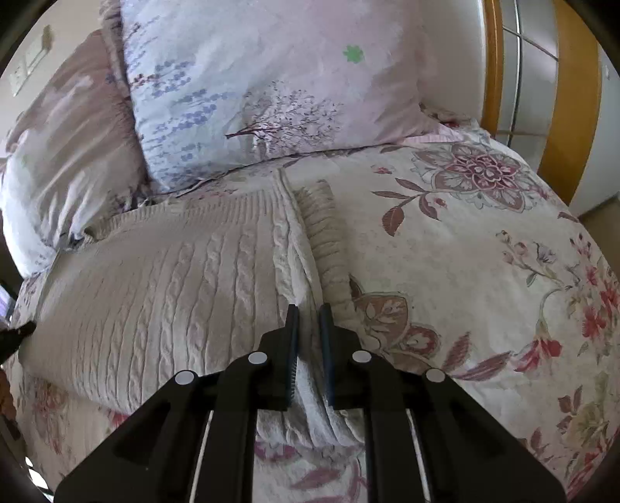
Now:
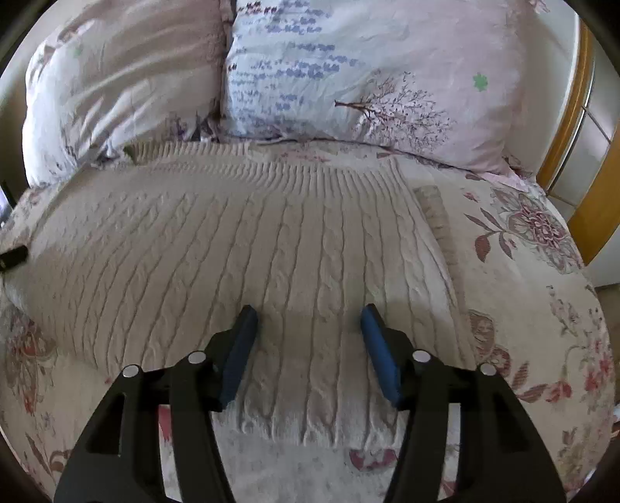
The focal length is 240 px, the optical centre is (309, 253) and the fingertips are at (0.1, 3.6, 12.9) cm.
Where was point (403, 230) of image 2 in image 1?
[277, 238]
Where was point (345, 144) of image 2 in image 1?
[255, 166]
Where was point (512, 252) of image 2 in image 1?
[438, 212]
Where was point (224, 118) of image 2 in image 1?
[152, 181]
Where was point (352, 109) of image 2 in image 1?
[242, 136]
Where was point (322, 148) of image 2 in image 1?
[233, 179]
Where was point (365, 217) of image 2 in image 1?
[243, 237]
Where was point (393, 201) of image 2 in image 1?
[273, 212]
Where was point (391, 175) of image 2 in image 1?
[276, 187]
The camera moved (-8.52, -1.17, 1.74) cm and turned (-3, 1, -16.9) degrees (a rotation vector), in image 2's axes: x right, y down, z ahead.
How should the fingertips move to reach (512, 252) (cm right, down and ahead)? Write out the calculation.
Match in image 1: (438, 212)
Lens distortion: too large to triangulate
Depth by eye: about 18.0 cm
Right of the camera: about 20.7 cm
Down from the camera: about -0.1 cm
Offset = (right, down, depth) - fingertips = (20.7, -0.1, 18.0) - (0.1, 3.6, 12.9) = (20.6, -3.7, 5.1) cm
Between the fingers? no
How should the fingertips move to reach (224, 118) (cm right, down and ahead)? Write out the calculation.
Match in image 1: (152, 181)
Lens distortion: too large to triangulate
Depth by eye: about 25.7 cm
Right of the camera: about -10.9 cm
Down from the camera: about -17.2 cm
Offset = (right, down, depth) - fingertips = (-10.9, -17.2, 25.7) - (0.1, 3.6, 12.9) = (-11.0, -20.8, 12.8) cm
Between the fingers? no
